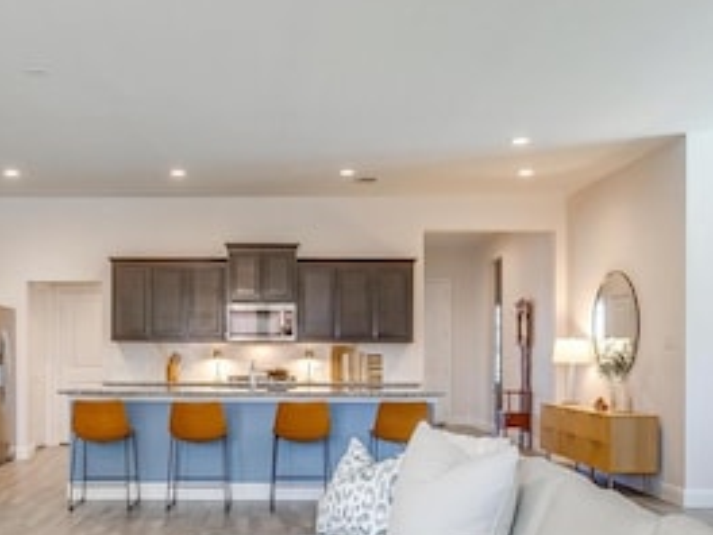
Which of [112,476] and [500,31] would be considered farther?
[112,476]

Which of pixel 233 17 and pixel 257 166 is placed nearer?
pixel 233 17

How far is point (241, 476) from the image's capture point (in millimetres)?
6327

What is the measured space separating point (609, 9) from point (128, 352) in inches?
239

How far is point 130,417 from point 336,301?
9.69 feet

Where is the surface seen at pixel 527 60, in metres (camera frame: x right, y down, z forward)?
(0.95, -1.16, 4.98)

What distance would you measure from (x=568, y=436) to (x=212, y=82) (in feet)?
15.4

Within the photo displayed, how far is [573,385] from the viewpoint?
8.71m

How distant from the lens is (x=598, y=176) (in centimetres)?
822

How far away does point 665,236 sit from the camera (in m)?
6.84

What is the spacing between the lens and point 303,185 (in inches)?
326

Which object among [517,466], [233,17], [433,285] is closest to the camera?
[517,466]

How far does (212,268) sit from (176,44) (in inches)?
164

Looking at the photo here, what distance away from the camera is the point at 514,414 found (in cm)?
935

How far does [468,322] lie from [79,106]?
327 inches

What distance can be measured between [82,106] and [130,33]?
54.3 inches

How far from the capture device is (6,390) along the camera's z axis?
8.02 m

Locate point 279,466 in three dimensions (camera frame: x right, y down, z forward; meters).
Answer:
(-0.64, 1.63, 6.36)

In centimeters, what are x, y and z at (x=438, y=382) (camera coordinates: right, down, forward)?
(121, 180, 1243)

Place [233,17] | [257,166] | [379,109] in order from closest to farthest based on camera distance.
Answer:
[233,17]
[379,109]
[257,166]

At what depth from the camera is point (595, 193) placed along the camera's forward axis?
27.4 feet

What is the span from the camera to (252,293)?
8402 millimetres

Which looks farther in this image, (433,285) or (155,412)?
(433,285)
